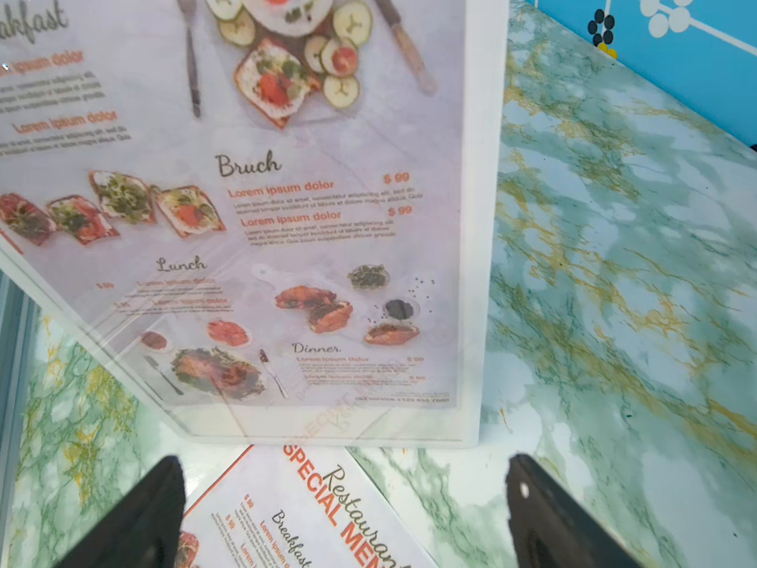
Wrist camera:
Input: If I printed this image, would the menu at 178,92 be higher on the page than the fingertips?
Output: yes
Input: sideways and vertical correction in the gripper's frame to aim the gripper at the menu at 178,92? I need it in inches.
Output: 2.0 to the left, then 2.9 up
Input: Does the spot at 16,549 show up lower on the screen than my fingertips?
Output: yes
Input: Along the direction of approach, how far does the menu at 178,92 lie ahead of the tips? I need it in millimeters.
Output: 69
